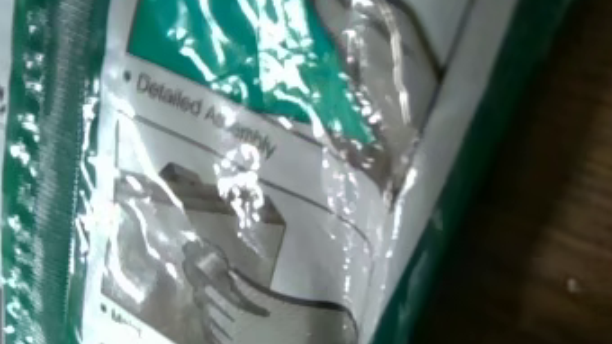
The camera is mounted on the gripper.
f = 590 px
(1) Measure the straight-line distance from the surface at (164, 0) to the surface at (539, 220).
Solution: 64 mm
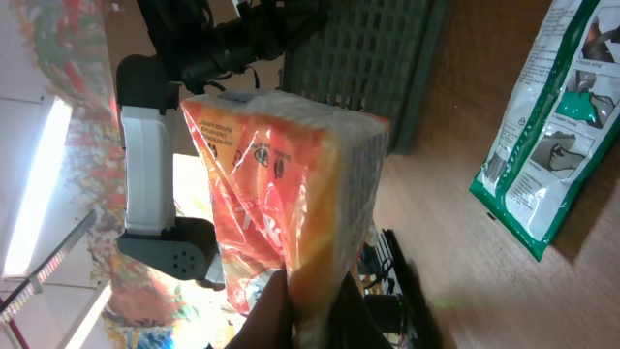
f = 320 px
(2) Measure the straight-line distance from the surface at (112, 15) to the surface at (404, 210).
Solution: 874 mm
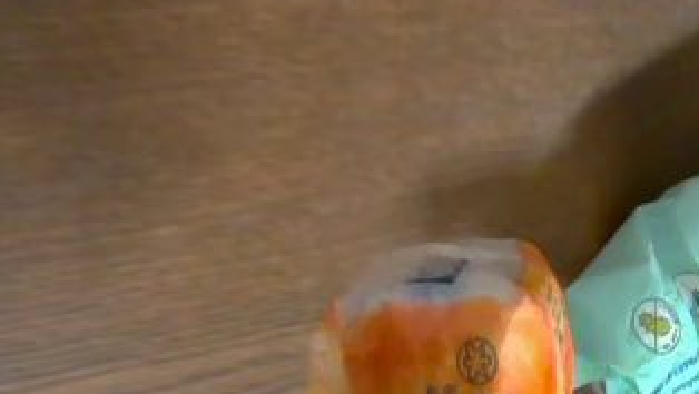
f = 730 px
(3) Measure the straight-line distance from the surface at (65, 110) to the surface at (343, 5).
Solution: 68 mm
